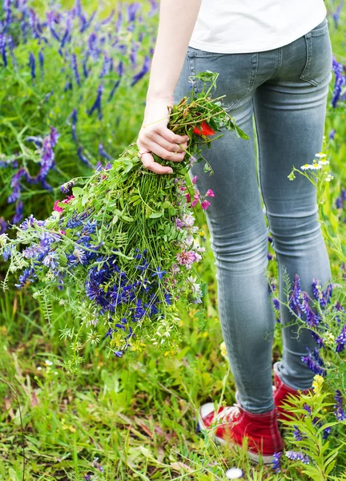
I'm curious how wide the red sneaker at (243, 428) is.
about 0.09 metres
